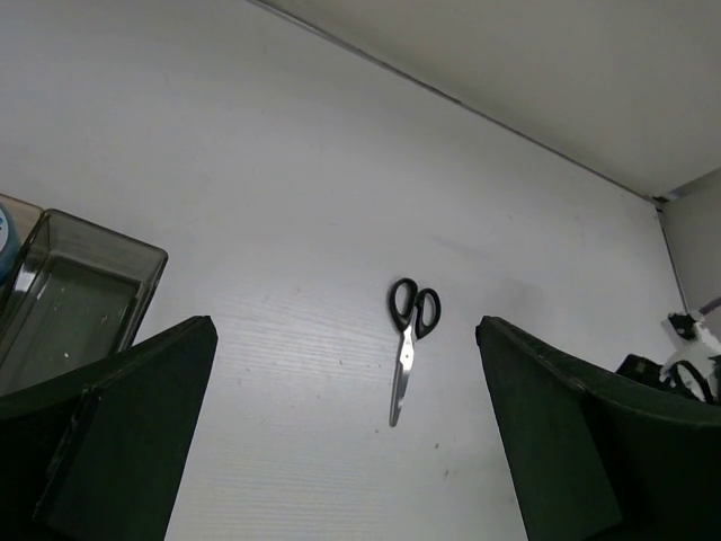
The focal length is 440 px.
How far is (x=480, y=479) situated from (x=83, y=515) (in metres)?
0.44

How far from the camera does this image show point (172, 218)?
391 millimetres

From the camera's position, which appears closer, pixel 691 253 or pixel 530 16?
pixel 530 16

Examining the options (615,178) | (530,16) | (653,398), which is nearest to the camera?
(653,398)

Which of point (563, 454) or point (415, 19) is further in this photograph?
point (415, 19)

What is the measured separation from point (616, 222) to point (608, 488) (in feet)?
2.71

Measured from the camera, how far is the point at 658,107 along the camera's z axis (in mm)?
682

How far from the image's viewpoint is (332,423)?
39.7cm

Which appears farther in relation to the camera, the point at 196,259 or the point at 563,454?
the point at 196,259

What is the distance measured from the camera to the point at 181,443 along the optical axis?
0.12 meters

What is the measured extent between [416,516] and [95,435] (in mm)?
387

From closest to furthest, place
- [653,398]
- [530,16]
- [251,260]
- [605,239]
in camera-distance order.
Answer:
[653,398], [251,260], [530,16], [605,239]

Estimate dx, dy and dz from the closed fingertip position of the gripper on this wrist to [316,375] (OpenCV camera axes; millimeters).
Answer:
(-38, 74, 256)

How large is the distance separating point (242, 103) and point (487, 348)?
42.7cm

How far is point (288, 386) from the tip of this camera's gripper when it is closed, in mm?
260

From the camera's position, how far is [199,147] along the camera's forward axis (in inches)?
16.87

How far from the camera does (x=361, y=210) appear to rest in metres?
0.50

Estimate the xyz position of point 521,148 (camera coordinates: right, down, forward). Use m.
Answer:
(0.254, -0.208, 0.709)

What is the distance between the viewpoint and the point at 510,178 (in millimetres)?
665

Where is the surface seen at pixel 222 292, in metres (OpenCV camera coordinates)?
(-0.125, 0.014, 0.390)

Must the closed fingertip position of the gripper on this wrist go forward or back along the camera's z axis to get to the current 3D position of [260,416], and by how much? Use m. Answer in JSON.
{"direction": "forward", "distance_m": 0.220}

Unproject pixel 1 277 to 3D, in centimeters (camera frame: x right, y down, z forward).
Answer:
(-22.3, 0.0, 26.8)

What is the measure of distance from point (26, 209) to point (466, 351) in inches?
16.60

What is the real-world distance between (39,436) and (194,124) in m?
0.42

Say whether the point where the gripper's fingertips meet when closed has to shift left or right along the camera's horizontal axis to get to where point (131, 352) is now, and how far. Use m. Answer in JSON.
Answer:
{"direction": "left", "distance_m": 0.051}

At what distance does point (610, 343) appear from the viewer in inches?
25.34

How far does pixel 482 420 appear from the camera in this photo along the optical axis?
480 millimetres
